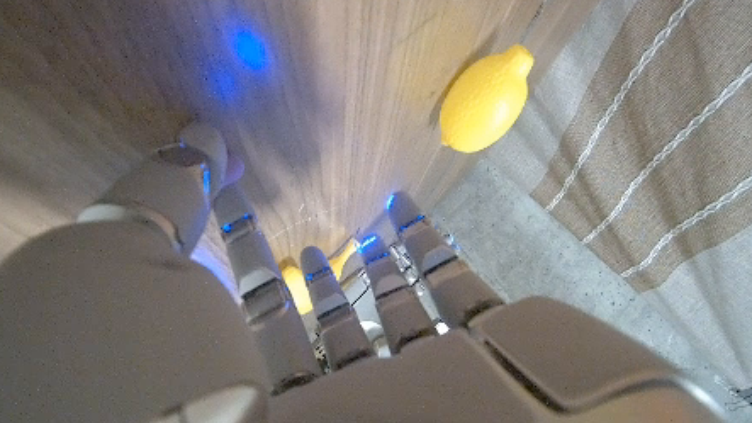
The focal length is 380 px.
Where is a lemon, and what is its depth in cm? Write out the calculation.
Location: (486, 95)
Edges: (458, 76), (515, 119)
Apparent size = √((515 − 458)² + (119 − 76)²) = 71 px
Actual size ≈ 5.2 cm
Depth = focal length × actual size / apparent size = 380 × 5.2 / 71 = 27.8 cm
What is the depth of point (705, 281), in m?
0.682
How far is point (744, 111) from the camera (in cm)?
47.8
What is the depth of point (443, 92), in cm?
30.0
